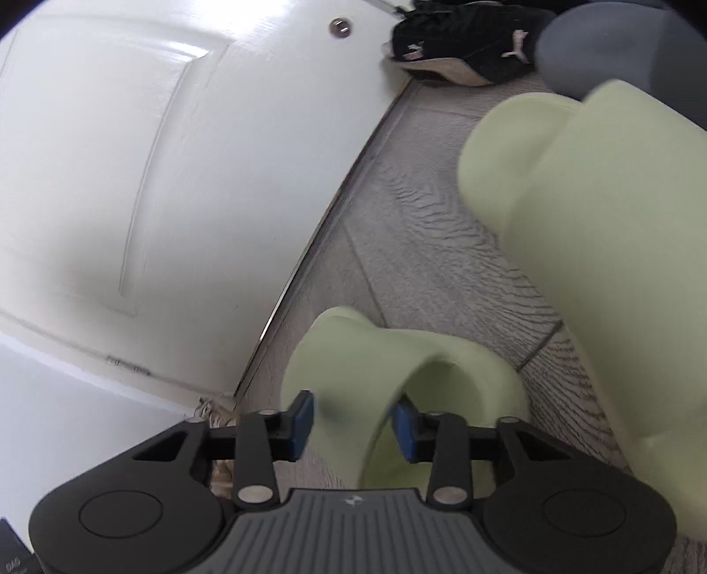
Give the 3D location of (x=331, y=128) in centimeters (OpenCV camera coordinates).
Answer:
(-3.3, -26.2, 40.7)

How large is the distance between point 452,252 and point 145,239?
480 millimetres

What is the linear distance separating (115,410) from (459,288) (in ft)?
2.551

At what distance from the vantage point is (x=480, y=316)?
16.7 centimetres

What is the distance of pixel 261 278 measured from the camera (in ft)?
1.730

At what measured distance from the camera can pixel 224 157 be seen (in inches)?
15.91

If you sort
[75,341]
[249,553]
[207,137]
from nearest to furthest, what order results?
[249,553], [207,137], [75,341]

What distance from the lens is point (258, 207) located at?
457 millimetres

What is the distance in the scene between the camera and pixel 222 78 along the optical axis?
336 millimetres

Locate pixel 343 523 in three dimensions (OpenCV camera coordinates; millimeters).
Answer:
(-2, 36, 48)

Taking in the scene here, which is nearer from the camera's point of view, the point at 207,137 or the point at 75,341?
the point at 207,137

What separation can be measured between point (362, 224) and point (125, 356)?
22.26 inches

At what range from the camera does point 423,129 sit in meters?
0.316

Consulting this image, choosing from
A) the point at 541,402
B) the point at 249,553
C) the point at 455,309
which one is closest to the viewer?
the point at 249,553

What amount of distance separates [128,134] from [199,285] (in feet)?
0.933

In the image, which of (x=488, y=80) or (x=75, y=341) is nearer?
(x=488, y=80)

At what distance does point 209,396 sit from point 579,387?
707 mm

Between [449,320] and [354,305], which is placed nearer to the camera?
[449,320]

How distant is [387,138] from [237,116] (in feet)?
0.698

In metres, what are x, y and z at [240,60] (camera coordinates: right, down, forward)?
(-0.156, -0.346, 0.326)

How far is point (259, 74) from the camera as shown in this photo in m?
0.344

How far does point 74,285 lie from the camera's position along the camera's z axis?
460 mm

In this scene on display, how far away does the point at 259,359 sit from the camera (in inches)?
24.41
